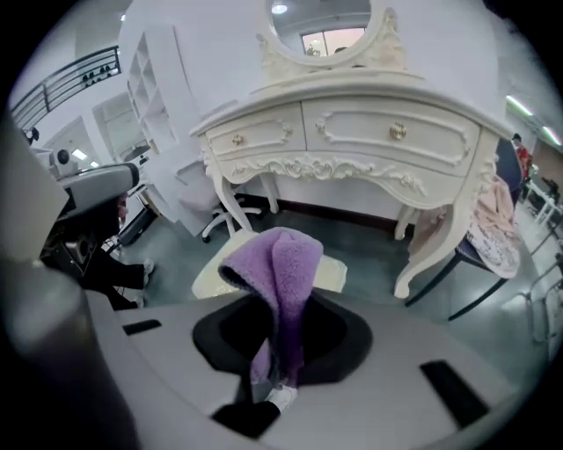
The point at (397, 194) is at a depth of 259 mm.
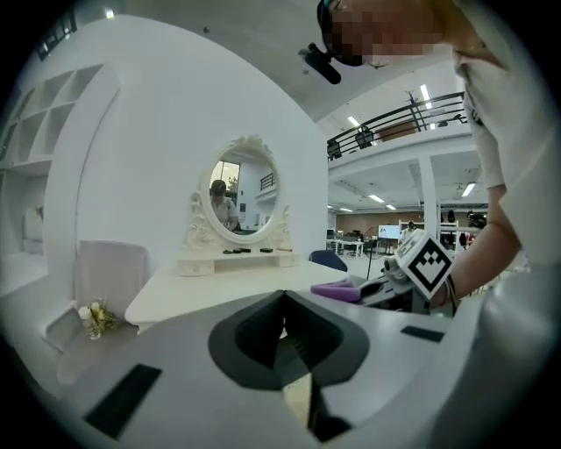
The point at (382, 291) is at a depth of 178 mm.
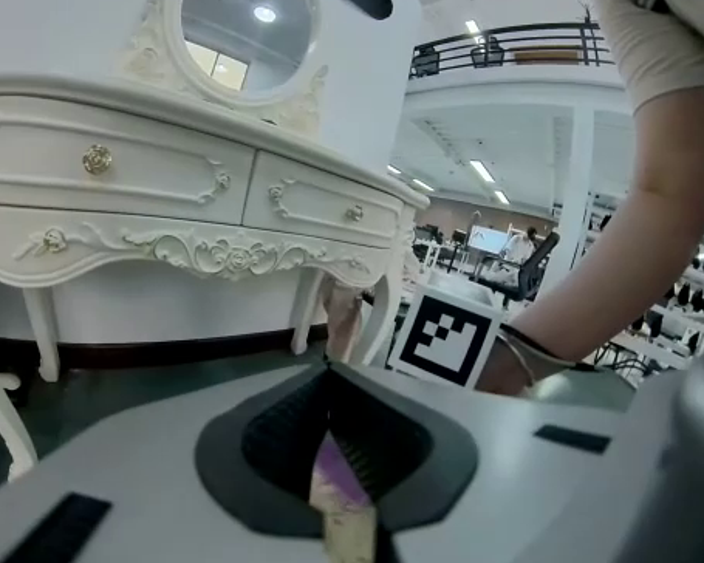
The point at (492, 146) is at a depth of 3364 mm.
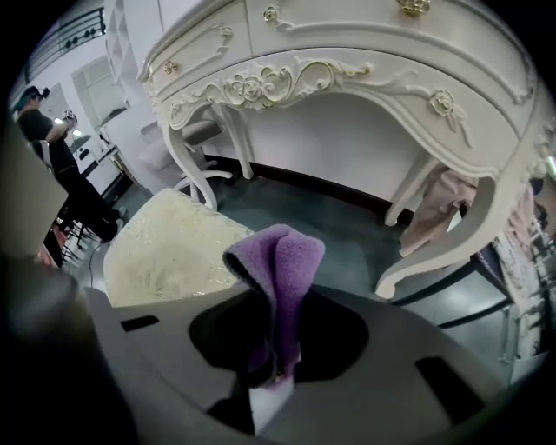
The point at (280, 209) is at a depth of 759 mm.
